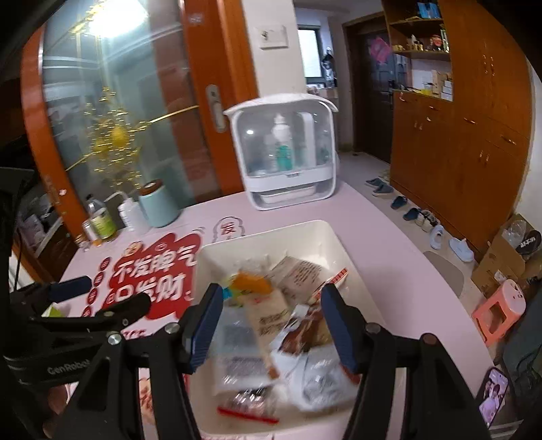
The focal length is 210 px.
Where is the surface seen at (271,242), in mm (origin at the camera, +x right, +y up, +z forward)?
(-1, -18, 389)

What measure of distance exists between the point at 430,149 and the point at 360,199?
4.702 ft

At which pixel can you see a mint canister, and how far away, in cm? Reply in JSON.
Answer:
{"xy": [157, 203], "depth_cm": 57.0}

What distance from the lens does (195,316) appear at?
88 mm

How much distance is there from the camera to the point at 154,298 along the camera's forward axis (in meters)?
0.397

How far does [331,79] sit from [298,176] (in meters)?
3.043

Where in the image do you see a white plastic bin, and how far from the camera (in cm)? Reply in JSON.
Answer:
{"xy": [264, 236], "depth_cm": 37.9}

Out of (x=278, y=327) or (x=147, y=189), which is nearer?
(x=278, y=327)

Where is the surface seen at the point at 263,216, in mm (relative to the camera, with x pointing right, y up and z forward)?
(-23, 47, 576)

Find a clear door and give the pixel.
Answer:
(285,152)

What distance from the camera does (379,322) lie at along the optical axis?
0.706 ft

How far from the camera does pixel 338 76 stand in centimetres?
236.2

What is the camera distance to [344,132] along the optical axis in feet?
9.556

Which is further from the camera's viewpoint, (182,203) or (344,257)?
(182,203)

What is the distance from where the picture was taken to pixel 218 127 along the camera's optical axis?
0.583 meters

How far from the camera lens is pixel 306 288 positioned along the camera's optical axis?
31.3cm

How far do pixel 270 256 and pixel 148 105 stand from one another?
616 mm

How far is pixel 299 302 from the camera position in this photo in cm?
29.6

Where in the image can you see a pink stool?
[501, 311]

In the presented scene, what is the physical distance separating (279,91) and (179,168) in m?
0.431

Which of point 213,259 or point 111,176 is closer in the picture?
point 213,259
